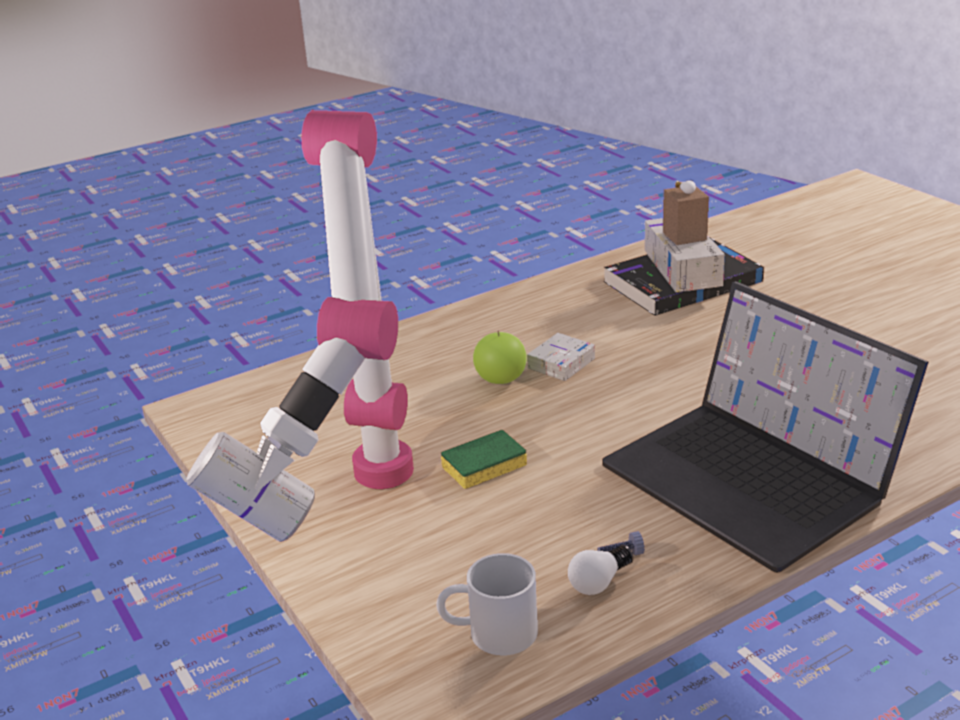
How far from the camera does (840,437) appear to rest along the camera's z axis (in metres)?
1.554

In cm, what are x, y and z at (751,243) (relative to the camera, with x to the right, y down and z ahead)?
(51.8, -22.2, 223.5)

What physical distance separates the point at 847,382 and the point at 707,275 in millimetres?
507

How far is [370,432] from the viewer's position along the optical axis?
158.2cm

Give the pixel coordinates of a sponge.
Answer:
(483,458)

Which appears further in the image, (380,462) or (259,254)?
(259,254)

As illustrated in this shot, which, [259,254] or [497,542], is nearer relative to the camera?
[497,542]

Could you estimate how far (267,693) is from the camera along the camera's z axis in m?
2.528

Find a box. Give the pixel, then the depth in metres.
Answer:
(684, 259), 1.982 metres

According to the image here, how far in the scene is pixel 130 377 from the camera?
3.751 meters

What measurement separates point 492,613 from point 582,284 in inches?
37.12

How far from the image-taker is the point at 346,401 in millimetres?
1564

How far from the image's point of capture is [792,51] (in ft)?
15.250

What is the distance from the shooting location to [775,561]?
141.9 cm

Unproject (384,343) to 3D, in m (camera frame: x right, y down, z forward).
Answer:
(-0.102, -0.018, 1.246)

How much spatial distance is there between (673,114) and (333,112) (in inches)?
157.71

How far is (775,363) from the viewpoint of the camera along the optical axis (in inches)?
63.91

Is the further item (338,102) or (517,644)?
(338,102)

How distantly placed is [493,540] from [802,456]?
1.466 ft
